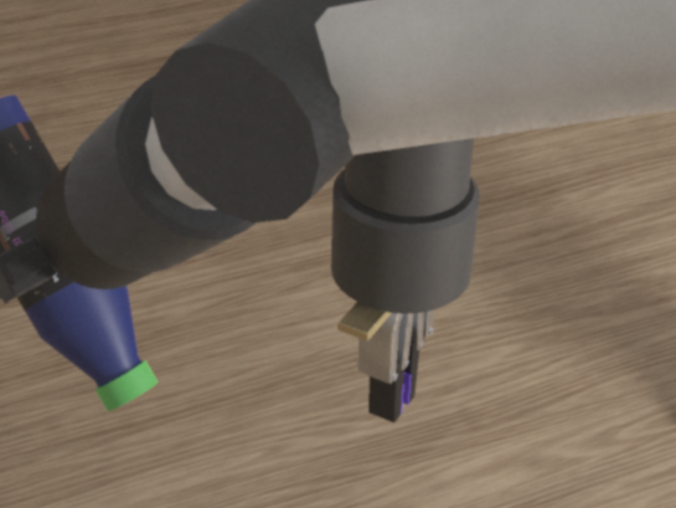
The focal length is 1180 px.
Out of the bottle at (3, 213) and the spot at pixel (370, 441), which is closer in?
the bottle at (3, 213)
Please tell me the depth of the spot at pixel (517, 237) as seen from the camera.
121.1 centimeters
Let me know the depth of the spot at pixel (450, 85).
31.2 centimeters
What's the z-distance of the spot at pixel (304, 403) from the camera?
101.6 centimeters
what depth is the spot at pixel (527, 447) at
97.5 centimeters
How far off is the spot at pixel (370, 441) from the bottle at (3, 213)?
47.8 centimeters
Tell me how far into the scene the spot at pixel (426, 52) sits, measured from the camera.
31.3 centimeters
